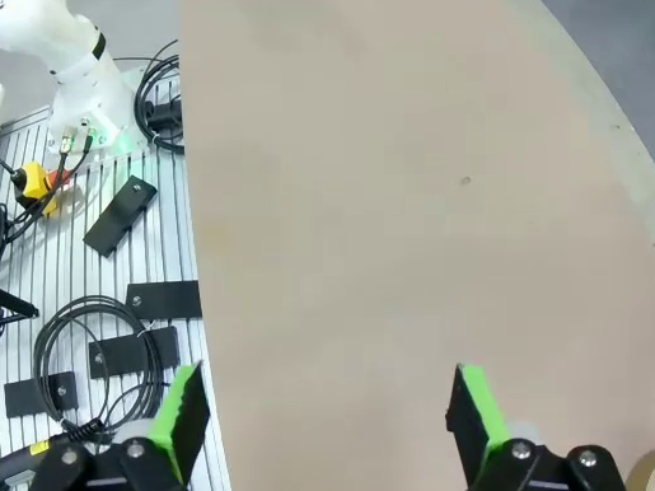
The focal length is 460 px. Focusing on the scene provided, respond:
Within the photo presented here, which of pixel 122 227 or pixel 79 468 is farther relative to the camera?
pixel 122 227

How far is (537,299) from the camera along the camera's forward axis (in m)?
0.498

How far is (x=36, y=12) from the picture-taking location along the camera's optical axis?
1.566 feet

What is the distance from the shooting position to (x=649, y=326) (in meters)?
0.471

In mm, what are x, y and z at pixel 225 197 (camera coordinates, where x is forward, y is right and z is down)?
(570, -130, -61)

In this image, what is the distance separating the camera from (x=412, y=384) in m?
0.467

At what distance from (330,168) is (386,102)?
0.138 metres

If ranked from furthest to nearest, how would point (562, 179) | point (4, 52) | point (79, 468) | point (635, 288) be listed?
point (4, 52), point (562, 179), point (635, 288), point (79, 468)

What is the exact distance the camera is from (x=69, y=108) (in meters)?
0.715

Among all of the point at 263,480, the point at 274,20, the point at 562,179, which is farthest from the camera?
the point at 274,20

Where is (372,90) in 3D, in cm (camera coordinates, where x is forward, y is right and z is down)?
(63.2, 6.6, -22.4)

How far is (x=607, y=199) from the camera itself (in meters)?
0.547

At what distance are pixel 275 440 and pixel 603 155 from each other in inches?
23.06

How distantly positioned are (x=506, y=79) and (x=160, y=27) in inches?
76.42

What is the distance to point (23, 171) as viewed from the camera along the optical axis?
0.694 meters

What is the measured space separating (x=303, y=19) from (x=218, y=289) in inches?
19.11

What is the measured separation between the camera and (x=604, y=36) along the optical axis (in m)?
1.898

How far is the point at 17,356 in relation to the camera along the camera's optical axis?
0.637 m

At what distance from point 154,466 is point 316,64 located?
65.9cm

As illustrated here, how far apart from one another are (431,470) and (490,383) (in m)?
0.113

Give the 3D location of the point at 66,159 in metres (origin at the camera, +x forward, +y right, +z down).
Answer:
(0.749, -0.490, -0.164)

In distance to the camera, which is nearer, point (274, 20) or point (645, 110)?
point (274, 20)

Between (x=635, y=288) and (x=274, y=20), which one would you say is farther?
(x=274, y=20)
